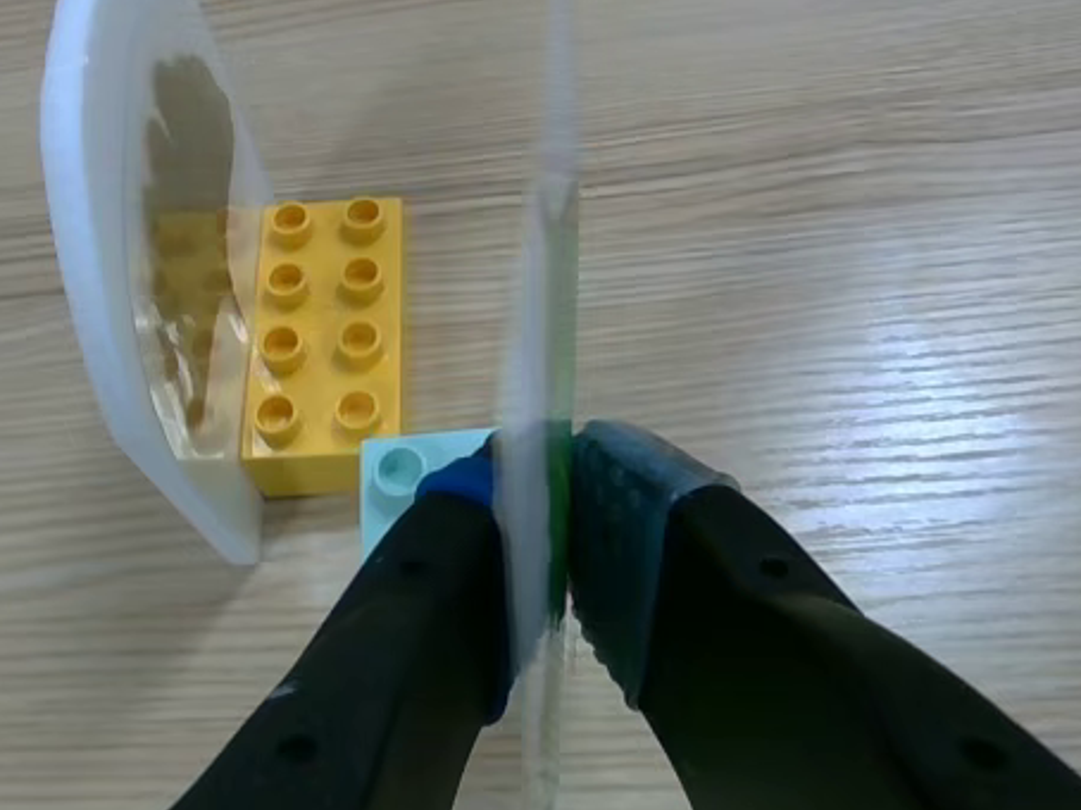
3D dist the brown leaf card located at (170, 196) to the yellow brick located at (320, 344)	2.0 inches
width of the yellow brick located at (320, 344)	1.2 inches
